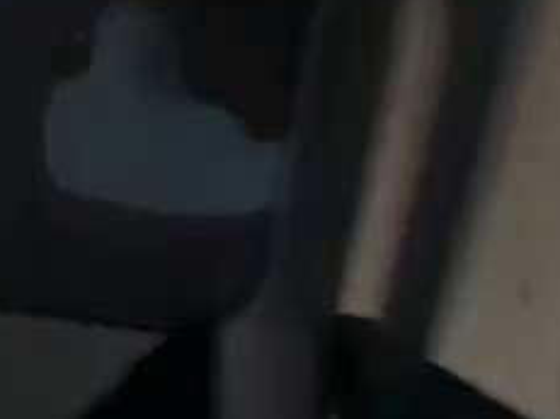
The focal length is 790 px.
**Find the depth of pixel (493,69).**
150 millimeters

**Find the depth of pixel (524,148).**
158 millimeters

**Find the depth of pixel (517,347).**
181 millimeters

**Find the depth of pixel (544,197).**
164 millimeters

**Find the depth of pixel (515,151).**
158 millimeters

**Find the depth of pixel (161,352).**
89 millimeters

